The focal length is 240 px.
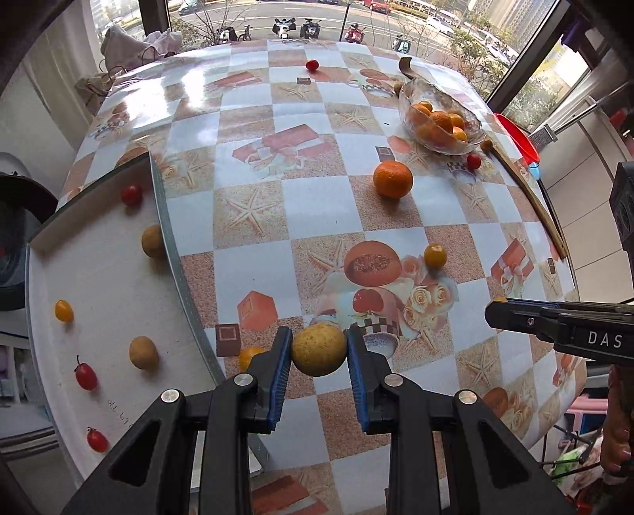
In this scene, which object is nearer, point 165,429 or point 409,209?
point 165,429

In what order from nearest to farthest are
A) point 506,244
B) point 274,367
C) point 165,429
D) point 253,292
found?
point 165,429 → point 274,367 → point 253,292 → point 506,244

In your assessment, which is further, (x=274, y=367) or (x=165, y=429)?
(x=274, y=367)

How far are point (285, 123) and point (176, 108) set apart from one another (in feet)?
0.547

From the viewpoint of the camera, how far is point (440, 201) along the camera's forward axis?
0.242 m

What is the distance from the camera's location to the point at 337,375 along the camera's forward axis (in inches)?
7.01

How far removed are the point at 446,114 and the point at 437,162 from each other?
66 millimetres

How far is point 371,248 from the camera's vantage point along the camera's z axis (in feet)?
0.696

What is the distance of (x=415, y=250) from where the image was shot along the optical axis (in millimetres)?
218

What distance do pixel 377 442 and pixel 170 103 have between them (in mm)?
471

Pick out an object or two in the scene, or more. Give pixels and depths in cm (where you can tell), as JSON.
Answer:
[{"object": "patterned table", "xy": [254, 214], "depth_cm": 20.7}, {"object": "white tray", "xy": [103, 301]}, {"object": "round yellow-brown fruit", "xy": [319, 350], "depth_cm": 10.4}]

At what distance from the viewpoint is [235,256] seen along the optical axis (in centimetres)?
19.4

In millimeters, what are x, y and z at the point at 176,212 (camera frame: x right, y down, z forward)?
(-134, -55, 198)

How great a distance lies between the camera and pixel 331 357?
0.104 metres

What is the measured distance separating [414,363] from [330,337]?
0.396ft

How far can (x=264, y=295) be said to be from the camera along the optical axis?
0.188m

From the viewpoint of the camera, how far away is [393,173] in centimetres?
20.2

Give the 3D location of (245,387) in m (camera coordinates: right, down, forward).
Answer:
(-0.025, 0.039, 0.073)
